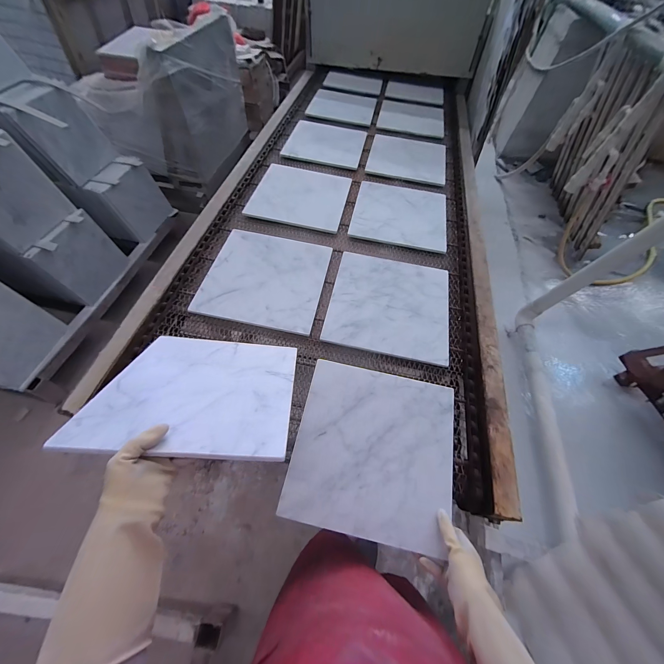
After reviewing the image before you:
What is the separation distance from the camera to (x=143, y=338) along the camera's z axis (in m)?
0.635

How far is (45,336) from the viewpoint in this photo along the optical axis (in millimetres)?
1179

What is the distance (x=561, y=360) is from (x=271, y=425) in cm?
181.0

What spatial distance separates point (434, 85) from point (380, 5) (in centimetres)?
42.6

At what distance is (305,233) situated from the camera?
0.859 meters

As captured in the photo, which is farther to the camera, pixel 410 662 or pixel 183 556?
pixel 183 556

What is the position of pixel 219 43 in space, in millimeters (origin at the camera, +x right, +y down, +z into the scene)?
(-638, -1628, 1585)

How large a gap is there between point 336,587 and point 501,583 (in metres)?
0.883

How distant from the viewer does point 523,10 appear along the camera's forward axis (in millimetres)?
867

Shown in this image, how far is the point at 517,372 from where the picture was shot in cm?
146.2

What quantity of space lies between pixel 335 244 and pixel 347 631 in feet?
2.610

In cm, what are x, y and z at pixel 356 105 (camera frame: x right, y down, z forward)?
(11.5, -107.0, 132.4)

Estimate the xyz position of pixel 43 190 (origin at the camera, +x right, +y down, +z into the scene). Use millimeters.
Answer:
(-1118, -550, 1086)

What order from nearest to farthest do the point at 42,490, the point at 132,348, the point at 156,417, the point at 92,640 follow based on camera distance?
the point at 92,640
the point at 156,417
the point at 132,348
the point at 42,490

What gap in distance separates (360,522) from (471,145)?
4.717 feet

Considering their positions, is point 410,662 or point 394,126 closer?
point 410,662

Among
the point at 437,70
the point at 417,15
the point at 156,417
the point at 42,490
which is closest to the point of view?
the point at 156,417

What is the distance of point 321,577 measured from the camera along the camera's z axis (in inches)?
18.28

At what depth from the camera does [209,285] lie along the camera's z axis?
0.715 meters

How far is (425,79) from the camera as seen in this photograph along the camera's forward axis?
58.73 inches

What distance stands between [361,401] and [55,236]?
55.98 inches

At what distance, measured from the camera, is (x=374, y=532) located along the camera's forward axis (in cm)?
48.8

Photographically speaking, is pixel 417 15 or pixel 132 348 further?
pixel 417 15
